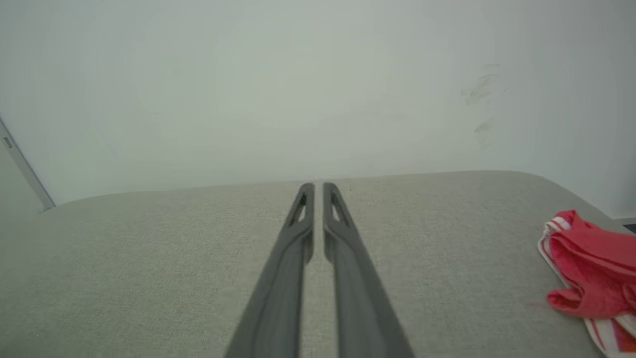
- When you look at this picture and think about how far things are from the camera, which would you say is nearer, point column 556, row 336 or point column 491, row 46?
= point column 556, row 336
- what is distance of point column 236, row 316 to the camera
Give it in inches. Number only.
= 9.1
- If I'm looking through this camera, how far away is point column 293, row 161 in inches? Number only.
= 27.0
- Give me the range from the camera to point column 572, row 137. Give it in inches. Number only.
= 22.5
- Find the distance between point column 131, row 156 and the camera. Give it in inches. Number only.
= 29.2
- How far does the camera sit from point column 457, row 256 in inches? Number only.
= 10.2
